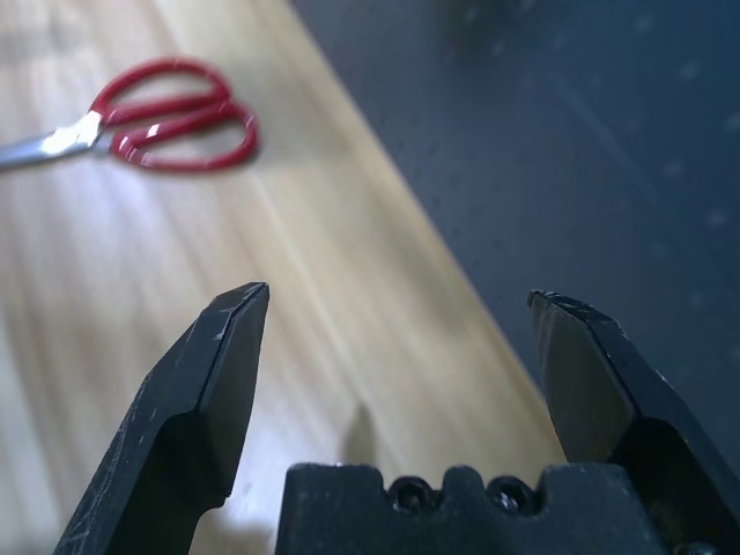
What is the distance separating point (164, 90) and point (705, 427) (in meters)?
0.340

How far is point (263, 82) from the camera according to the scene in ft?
1.046

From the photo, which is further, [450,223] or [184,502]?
[450,223]

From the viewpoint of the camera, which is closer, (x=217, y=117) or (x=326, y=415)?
(x=326, y=415)

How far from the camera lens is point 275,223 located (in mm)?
265

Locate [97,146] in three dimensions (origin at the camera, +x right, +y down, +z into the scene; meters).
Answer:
(-0.149, -0.073, 0.255)

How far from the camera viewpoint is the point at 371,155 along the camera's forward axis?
1.029 ft

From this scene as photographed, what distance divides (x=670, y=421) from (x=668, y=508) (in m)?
0.014

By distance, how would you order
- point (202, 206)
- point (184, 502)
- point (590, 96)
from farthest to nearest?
point (202, 206) → point (590, 96) → point (184, 502)

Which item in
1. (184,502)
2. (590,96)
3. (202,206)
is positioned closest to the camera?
(184,502)

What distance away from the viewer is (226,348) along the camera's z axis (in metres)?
0.095

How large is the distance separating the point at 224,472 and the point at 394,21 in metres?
0.269

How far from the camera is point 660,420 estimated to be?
7.5 centimetres

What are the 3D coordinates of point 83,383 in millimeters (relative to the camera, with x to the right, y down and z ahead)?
(-121, 46, 196)

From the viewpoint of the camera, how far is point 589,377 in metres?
0.094

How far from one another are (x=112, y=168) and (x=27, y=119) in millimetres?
52

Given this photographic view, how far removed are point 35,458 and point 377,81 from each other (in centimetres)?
27.3

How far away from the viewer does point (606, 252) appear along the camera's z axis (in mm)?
205

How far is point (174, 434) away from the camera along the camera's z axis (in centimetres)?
8.0

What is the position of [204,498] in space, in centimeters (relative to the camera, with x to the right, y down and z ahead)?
(-3.2, 4.5, 9.1)

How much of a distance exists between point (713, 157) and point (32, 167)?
309mm

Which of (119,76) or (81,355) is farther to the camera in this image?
(119,76)

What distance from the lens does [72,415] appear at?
189 millimetres
